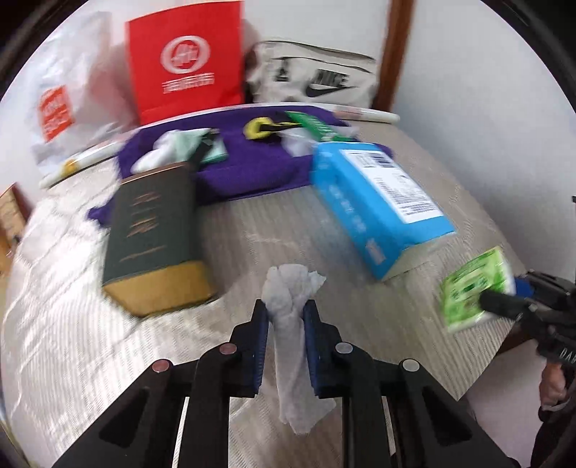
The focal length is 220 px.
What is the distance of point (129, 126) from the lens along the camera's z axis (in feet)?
1.077

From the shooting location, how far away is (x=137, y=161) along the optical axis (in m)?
0.230

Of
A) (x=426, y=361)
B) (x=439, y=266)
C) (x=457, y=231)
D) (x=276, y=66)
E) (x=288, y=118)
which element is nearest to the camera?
(x=426, y=361)

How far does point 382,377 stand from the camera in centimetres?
6.2

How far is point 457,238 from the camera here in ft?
0.830

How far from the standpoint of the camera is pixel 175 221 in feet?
0.462

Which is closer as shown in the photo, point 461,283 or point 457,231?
point 461,283

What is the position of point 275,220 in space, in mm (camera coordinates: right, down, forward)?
(-9, -32, 235)

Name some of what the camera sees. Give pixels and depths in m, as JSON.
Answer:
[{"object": "striped grey bed cover", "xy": [252, 223], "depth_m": 0.230}, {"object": "purple cloth", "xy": [244, 165], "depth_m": 0.228}, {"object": "crumpled white tissue", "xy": [291, 288], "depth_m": 0.116}]

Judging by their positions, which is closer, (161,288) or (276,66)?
(161,288)

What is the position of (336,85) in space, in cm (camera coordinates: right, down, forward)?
(12.1, -38.1, 39.8)

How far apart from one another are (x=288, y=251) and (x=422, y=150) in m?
0.466

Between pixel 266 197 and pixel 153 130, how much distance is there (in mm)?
258

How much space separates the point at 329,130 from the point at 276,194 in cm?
14.5

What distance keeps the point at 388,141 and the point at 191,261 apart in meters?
0.479

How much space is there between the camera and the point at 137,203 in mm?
149

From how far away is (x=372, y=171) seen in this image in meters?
0.205

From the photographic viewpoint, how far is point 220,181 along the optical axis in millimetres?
222
